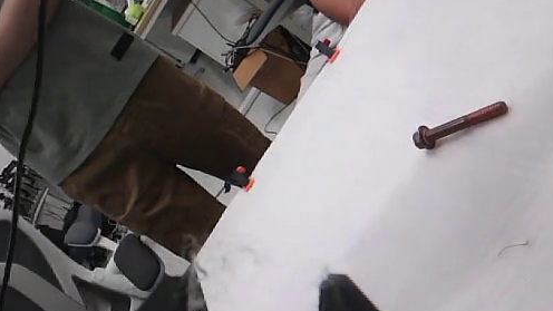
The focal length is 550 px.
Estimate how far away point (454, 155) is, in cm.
39.1
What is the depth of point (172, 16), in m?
2.348
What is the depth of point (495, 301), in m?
0.311
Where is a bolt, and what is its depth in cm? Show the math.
Position in the image: (426, 137)
Edge pixels: (413, 141), (507, 112)
Apparent size = sqrt((507 - 413)**2 + (141 - 112)**2) = 98 px
True size ~ 6.6 cm
Distance from the camera = focal length * true size / apparent size = 550 * 6.6 / 98 = 37.0 cm
